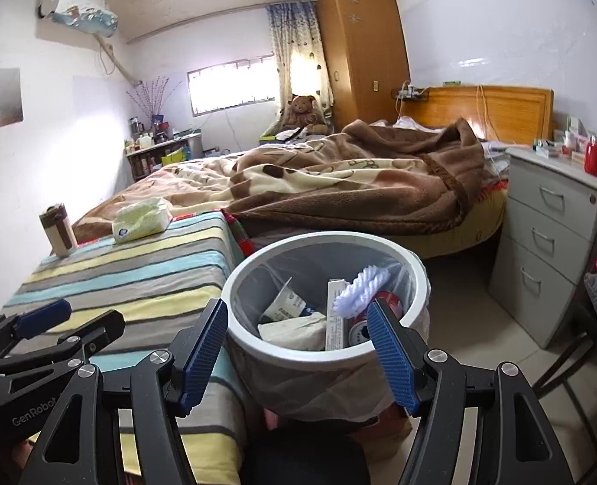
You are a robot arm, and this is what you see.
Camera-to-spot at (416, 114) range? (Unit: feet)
6 feet
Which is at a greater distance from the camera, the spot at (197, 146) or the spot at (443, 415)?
the spot at (197, 146)
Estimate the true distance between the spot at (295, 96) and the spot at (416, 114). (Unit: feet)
4 feet
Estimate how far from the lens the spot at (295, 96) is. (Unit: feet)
8 feet
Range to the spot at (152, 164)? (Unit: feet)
8 feet
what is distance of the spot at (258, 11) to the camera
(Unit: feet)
7 feet
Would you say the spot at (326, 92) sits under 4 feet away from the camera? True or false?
false
